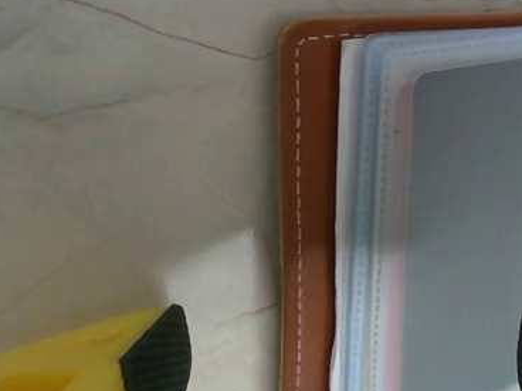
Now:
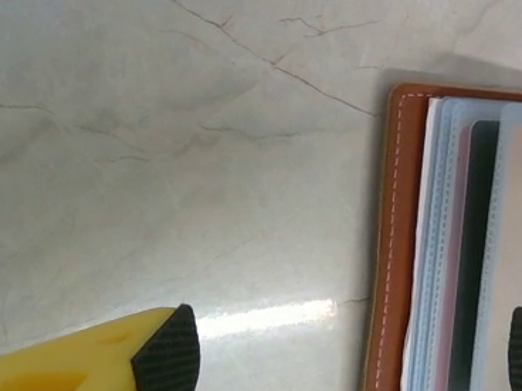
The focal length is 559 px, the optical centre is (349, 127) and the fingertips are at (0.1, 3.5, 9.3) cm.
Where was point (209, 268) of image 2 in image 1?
[1, 316]
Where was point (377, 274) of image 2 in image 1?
[283, 283]
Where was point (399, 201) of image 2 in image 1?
[307, 193]
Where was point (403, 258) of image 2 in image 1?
[318, 263]
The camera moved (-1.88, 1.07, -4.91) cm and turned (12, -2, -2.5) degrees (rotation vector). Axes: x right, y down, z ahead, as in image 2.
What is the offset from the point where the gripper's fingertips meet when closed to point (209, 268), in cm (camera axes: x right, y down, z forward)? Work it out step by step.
Same point in image 1: (1, 316)
Lens distortion: small
Without the rotation = (1, 316) rotated by (-12, 2, 2.5) degrees = (-15, 435)
Parallax in x = -15 - 209 = -224 px
Pixels from centre = -15 - 349 = -364 px
Depth = (focal length * move right - pixels from centre * move ahead) / parallax = (559 * (-1.88) - (-364) * (-4.91)) / (-224) = (-1050.92 - 1787.24) / (-224) = -2838.16 / (-224) = 12.7 cm
Right of the camera = (x - centre x) * depth / focal length = (209 - 349) * 12.7 / 559 = -3.2 cm
Down from the camera = (y - centre y) * depth / focal length = (268 - 127) * 12.7 / 559 = 3.2 cm
Offset = (right, down, depth) - fingertips = (-3.2, 3.2, 12.7) - (0.1, 3.5, 9.3) = (-3.3, -0.3, 3.4) cm
Would the fingertips close on that exact spot? no
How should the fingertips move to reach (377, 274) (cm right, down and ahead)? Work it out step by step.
Same point in image 1: (283, 283)
Lens distortion: small
Without the rotation = (283, 283) rotated by (-12, 2, 2.5) degrees = (288, 415)
Parallax in y = 415 - 274 = 141 px
Pixels from centre = 415 - 127 = 288 px
Depth = (focal length * move down - pixels from centre * move ahead) / parallax = (559 * 1.07 - 288 * (-4.91)) / 141 = (598.13 - (-1414.08)) / 141 = 2012.21 / 141 = 14.3 cm
Right of the camera = (x - centre x) * depth / focal length = (377 - 349) * 14.3 / 559 = 0.7 cm
Down from the camera = (y - centre y) * depth / focal length = (274 - 127) * 14.3 / 559 = 3.8 cm
Offset = (right, down, depth) - fingertips = (0.7, 3.8, 14.3) - (0.1, 3.5, 9.3) = (0.6, 0.3, 5.0) cm
Would the fingertips close on that exact spot? no
